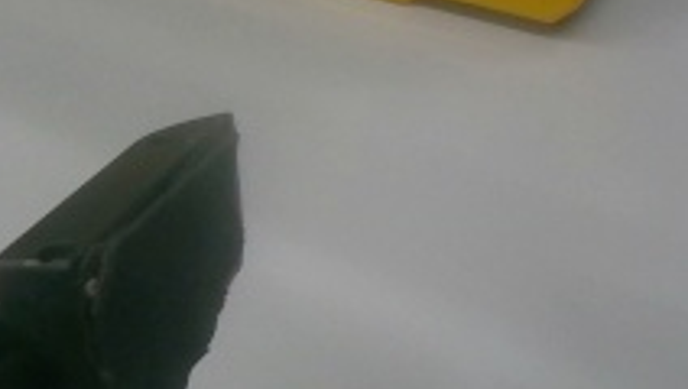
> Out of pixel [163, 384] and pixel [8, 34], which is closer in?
pixel [163, 384]
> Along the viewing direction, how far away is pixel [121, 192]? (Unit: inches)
3.0
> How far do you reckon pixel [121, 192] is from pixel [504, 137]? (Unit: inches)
6.9
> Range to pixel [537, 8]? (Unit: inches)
10.1
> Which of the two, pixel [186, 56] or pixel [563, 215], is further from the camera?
pixel [186, 56]
